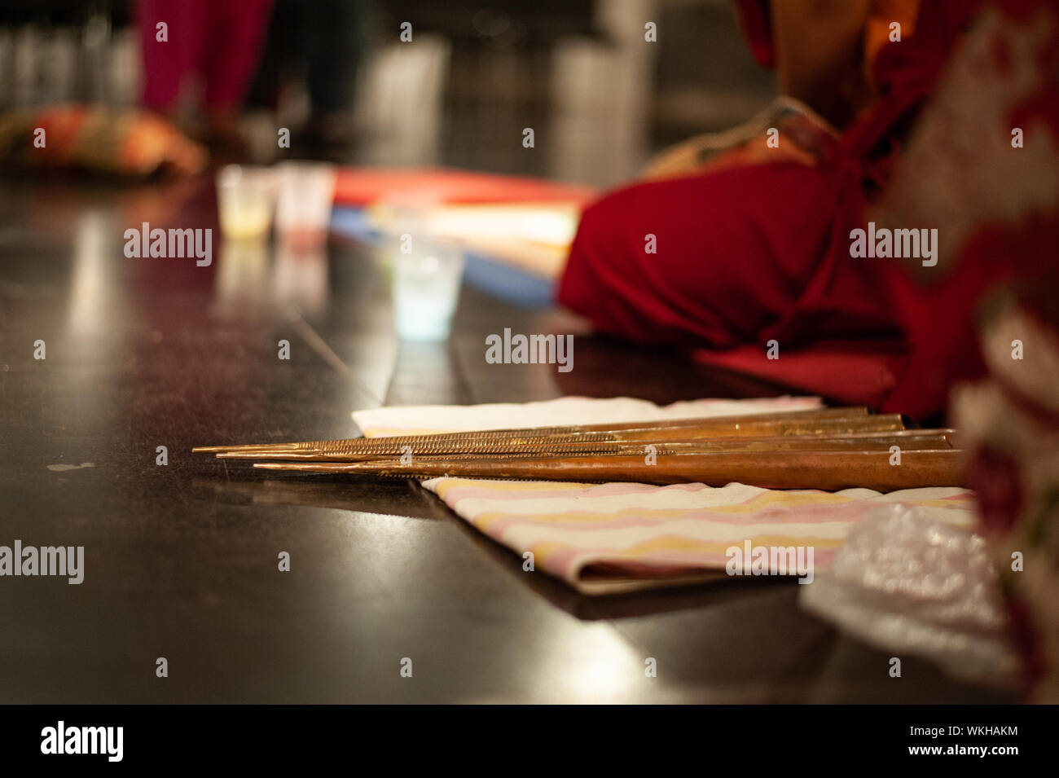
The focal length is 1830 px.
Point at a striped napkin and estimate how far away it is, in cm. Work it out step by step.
Location: (642, 512)
Opposite edges: (366, 435), (973, 524)
Span in pixels = √((973 - 366)² + (524 - 435)²) = 613 px
True span ≈ 38.3 cm
Distance = focal length × true span / span in pixels = 1830 × 38.3 / 613 = 114.3 cm
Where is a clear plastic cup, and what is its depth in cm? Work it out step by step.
Location: (426, 288)
Opposite edges: (422, 340), (430, 240)
Span in pixels = √((430 - 422)² + (340 - 240)²) = 100 px
True span ≈ 8.8 cm
Distance = focal length × true span / span in pixels = 1830 × 8.8 / 100 = 161.0 cm
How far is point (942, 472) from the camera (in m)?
1.22
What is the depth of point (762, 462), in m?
1.21
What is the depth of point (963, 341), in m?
0.97
